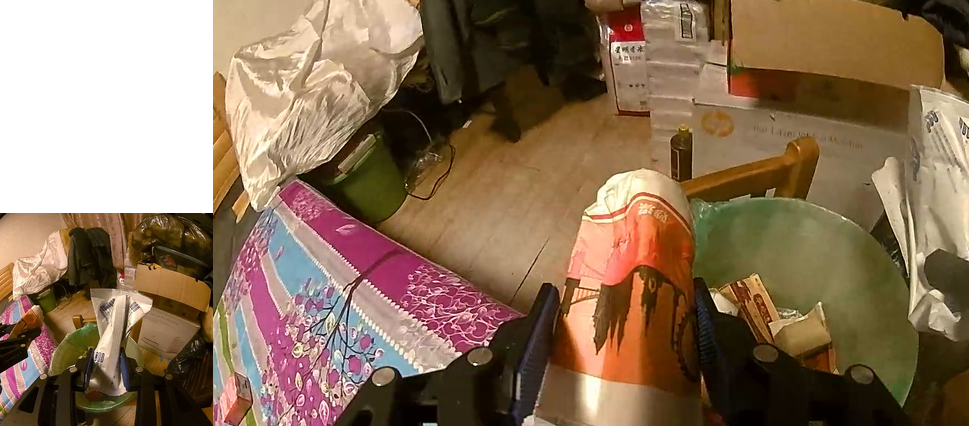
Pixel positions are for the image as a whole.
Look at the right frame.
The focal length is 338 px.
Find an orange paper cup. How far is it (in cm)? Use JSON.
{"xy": [635, 308], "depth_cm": 7.8}
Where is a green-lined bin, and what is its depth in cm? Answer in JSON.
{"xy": [840, 253], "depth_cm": 28.0}
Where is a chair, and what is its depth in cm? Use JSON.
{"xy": [758, 172], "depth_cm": 34.3}
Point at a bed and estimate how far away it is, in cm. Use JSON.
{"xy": [347, 314], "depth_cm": 28.8}
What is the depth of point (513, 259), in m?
0.970
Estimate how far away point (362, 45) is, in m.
0.865
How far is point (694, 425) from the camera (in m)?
0.071
